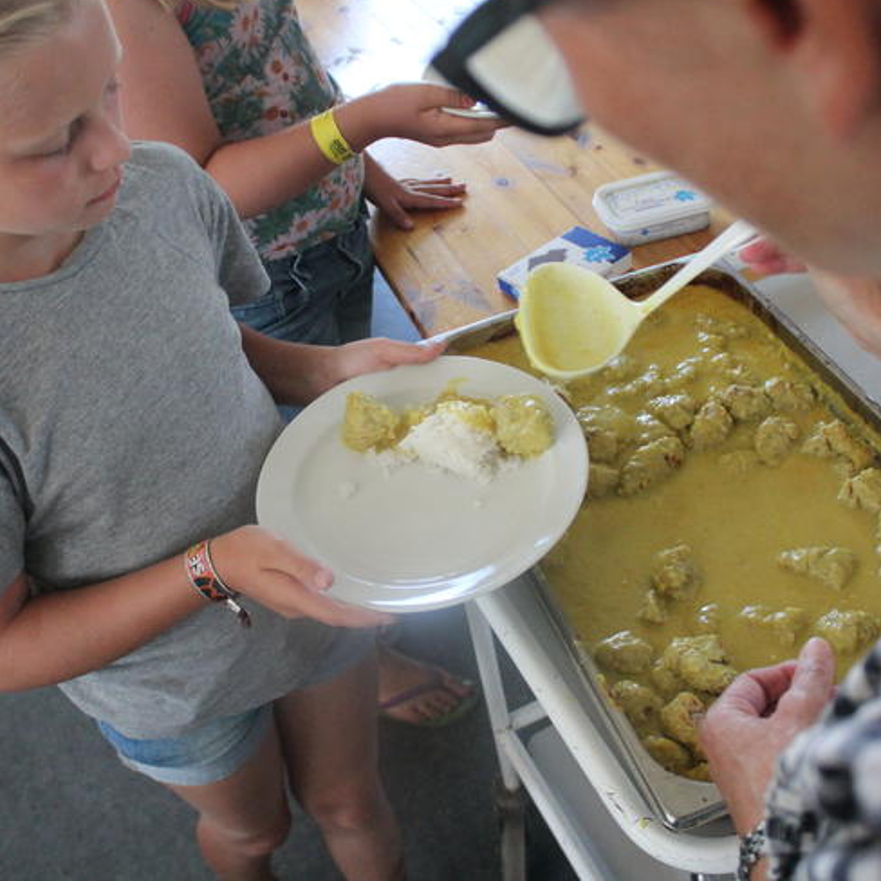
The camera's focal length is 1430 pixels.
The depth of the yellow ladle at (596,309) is one hundred twenty-five centimetres.
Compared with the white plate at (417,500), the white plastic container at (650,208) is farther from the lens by thirty-one centimetres.
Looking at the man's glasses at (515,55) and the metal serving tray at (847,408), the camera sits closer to the man's glasses.
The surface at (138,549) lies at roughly one hundred fourteen centimetres from the camera.
